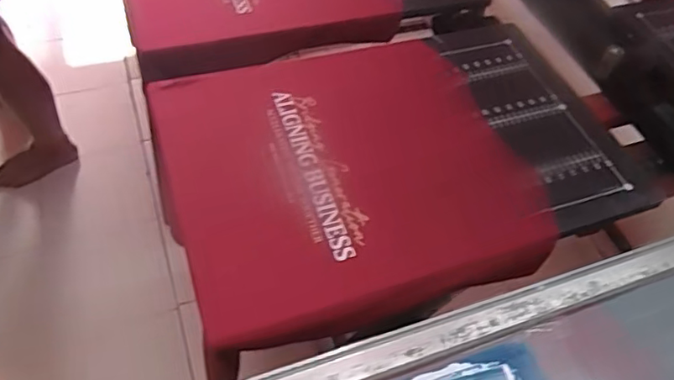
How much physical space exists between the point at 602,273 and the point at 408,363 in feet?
0.800

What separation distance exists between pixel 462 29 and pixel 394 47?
154 mm

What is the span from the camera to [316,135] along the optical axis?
75.2cm

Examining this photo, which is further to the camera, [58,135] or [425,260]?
[58,135]

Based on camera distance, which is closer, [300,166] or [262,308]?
[262,308]

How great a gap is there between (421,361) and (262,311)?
17.5 centimetres

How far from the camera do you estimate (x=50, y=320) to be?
1440 mm

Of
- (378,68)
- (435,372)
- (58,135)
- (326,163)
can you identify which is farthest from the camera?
(58,135)

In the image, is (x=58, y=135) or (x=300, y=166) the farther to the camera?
(x=58, y=135)

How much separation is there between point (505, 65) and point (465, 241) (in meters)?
0.338

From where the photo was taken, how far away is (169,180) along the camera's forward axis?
0.707 metres

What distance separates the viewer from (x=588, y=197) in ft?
2.291

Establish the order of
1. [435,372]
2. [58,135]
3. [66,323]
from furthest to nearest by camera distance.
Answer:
[58,135] → [66,323] → [435,372]

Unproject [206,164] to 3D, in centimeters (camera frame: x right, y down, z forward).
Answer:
(-16.2, -3.3, 72.3)

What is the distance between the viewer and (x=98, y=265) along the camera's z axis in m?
1.530

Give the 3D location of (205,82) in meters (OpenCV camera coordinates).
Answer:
(-0.177, -0.147, 0.780)

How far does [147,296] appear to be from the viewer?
1.478 metres

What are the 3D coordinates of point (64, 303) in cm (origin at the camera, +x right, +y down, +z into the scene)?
(-67.7, 28.4, 146.5)

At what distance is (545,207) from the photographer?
2.265 ft

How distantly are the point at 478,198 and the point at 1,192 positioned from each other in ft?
4.739

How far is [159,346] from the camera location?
141.6cm

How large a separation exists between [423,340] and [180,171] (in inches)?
14.37

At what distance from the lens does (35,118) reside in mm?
1549
